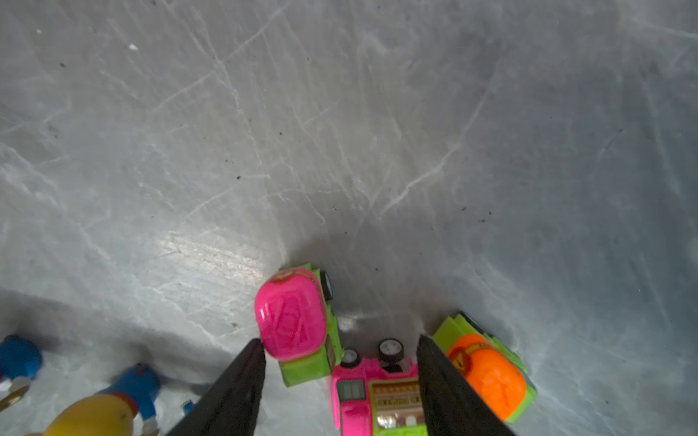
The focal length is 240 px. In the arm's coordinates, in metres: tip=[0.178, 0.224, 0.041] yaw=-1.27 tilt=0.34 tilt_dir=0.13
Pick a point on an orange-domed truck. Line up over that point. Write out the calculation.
Orange-domed truck: at (490, 378)
Spot straight below the gripper: (340, 318)
Error right in the picture: about 0.060 m
Error up in the picture: about -0.011 m
Picture right, in the arm's axes = (cos(yaw), sin(yaw)) = (cos(-1.27), sin(-1.27)) = (0.296, -0.955)
Picture up, in the arm's axes = (-sin(yaw), cos(yaw)) = (0.955, 0.296)
Move = error right * picture right + error up * picture up = 0.060 * (0.296, -0.955) + (-0.011) * (0.955, 0.296) = (0.007, -0.061) m
New position = tip + move = (0.178, 0.224) + (0.007, -0.061) = (0.185, 0.163) m
Distance to move = sqrt(0.007^2 + (-0.061)^2) = 0.061 m
Lined up before moving (within 0.02 m)? 0.061 >= 0.02, so no
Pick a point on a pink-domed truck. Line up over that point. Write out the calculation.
Pink-domed truck: at (295, 324)
Spot straight below the gripper: (340, 318)
Error right in the picture: about -0.018 m
Error up in the picture: about 0.011 m (measured parallel to the ground, though from here the point appears below the landing spot)
Picture right, in the arm's axes = (cos(yaw), sin(yaw)) = (cos(-1.27), sin(-1.27)) = (0.296, -0.955)
Picture up, in the arm's axes = (-sin(yaw), cos(yaw)) = (0.955, 0.296)
Move = error right * picture right + error up * picture up = -0.018 * (0.296, -0.955) + 0.011 * (0.955, 0.296) = (0.005, 0.020) m
New position = tip + move = (0.178, 0.224) + (0.005, 0.020) = (0.183, 0.244) m
Distance to move = sqrt(0.005^2 + 0.020^2) = 0.021 m
Lined up before moving (within 0.02 m)? 0.021 >= 0.02, so no
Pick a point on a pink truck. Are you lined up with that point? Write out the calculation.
Pink truck: at (374, 400)
Spot straight below the gripper: (340, 318)
Error right in the picture: about 0.015 m
Error up in the picture: about -0.026 m
Picture right, in the arm's axes = (cos(yaw), sin(yaw)) = (cos(-1.27), sin(-1.27)) = (0.296, -0.955)
Picture up, in the arm's axes = (-sin(yaw), cos(yaw)) = (0.955, 0.296)
Move = error right * picture right + error up * picture up = 0.015 * (0.296, -0.955) + (-0.026) * (0.955, 0.296) = (-0.020, -0.022) m
New position = tip + move = (0.178, 0.224) + (-0.020, -0.022) = (0.158, 0.202) m
Distance to move = sqrt((-0.020)^2 + (-0.022)^2) = 0.030 m
Lined up (within 0.02 m)? 0.030 >= 0.02, so no
